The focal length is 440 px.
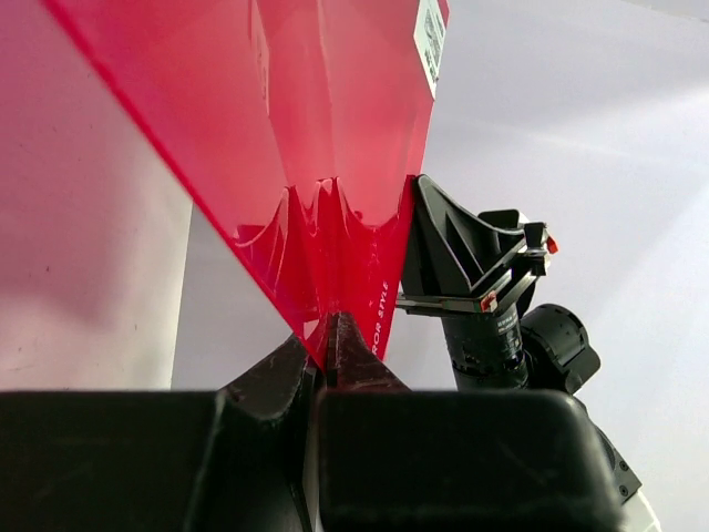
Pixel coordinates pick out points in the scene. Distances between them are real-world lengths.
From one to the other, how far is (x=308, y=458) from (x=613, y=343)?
0.64m

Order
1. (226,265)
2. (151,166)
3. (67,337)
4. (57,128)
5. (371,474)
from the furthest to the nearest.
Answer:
(226,265)
(151,166)
(67,337)
(57,128)
(371,474)

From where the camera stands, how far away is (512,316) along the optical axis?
12.55 inches

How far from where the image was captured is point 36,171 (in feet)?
0.42

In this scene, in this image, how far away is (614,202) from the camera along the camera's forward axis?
605 mm

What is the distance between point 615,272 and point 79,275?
0.64 m

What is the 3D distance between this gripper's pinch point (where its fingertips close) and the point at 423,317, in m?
0.41

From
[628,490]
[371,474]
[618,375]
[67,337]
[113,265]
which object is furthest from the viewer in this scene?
[618,375]

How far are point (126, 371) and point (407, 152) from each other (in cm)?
20.9

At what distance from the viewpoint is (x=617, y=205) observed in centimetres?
60.6

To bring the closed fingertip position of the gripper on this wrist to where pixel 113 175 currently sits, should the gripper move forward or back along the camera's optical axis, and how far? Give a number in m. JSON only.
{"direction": "forward", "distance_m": 0.046}

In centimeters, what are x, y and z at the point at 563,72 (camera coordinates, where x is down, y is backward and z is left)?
(-28.3, -61.5, -31.0)

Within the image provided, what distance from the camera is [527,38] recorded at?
2.016 feet

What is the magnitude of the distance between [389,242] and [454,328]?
0.12 metres

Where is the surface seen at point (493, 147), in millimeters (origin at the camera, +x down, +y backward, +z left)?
(-166, -587, -200)

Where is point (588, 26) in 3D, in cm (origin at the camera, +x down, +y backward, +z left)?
(-35.2, -62.0, -35.0)

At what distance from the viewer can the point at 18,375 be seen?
0.13 metres

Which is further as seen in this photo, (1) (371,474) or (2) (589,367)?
(2) (589,367)

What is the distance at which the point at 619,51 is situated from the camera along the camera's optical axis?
625mm

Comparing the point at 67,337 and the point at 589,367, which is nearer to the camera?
the point at 67,337

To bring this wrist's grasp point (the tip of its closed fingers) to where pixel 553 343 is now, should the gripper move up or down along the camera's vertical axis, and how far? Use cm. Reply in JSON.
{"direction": "down", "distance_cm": 4.3}

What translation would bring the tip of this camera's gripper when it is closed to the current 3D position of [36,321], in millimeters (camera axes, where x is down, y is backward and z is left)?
(0, 11, 95)

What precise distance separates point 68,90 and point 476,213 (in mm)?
502

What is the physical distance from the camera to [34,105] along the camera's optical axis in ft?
0.41

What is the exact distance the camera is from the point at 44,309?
0.14 metres

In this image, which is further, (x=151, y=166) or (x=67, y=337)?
(x=151, y=166)

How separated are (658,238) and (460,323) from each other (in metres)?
0.48
